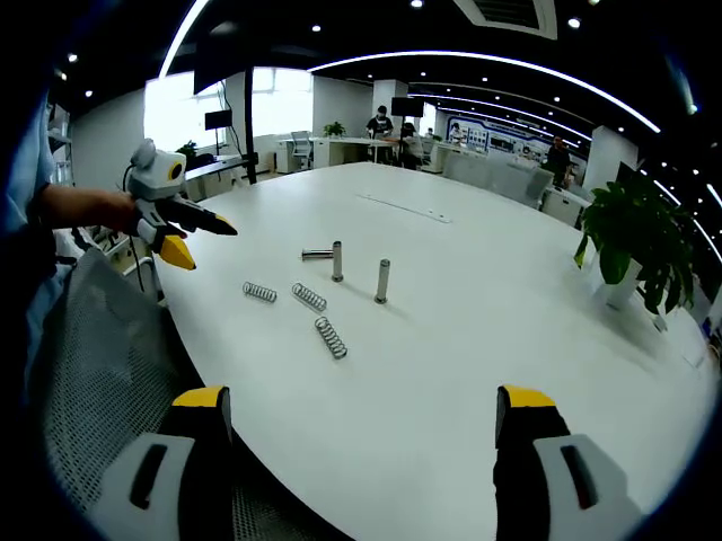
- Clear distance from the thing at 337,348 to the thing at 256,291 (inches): 2.9
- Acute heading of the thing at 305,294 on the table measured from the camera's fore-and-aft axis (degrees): 54
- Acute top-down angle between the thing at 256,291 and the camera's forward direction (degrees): 74
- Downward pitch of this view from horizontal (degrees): 34
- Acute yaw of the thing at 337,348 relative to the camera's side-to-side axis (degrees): 59
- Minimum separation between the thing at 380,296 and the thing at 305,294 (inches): 2.5
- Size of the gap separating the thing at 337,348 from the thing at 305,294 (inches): 1.0
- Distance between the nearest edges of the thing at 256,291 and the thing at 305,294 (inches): 0.9
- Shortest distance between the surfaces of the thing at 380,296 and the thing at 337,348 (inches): 3.0
